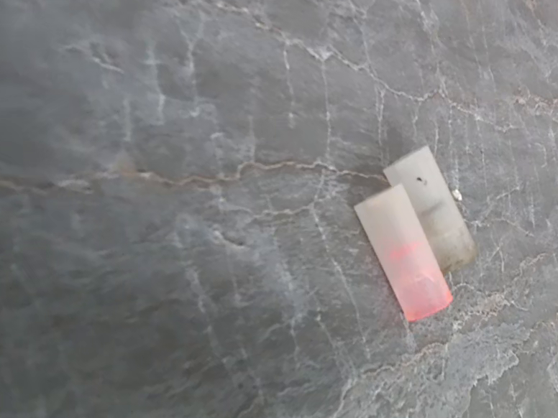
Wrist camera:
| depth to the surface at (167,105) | 12 centimeters |
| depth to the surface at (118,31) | 12 centimeters |
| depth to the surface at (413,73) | 16 centimeters |
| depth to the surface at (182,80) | 13 centimeters |
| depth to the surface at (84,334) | 10 centimeters |
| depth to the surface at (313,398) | 12 centimeters |
